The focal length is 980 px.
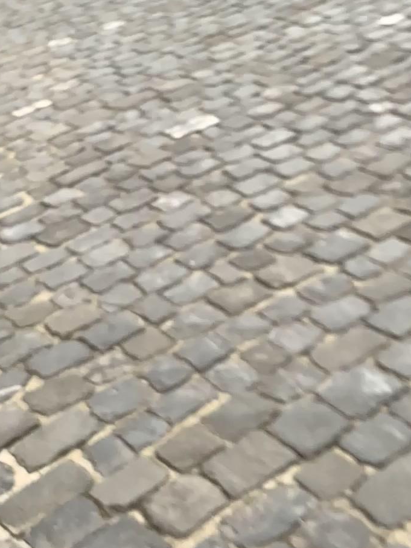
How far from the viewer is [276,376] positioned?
2.35 metres

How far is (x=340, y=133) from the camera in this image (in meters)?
3.59

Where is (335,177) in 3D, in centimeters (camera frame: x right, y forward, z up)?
(43, 325, 32)

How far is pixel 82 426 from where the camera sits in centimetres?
228

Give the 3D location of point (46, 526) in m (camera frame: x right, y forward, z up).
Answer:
(-0.33, 2.01, -0.52)

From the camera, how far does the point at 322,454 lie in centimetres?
209

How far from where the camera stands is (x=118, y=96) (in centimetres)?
438

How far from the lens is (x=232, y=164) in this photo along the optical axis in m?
3.48

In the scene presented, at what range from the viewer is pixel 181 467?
2.11 metres

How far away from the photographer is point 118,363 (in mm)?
2483

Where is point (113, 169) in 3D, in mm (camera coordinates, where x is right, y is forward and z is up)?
(-339, 3596, 390)

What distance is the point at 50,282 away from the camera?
114 inches
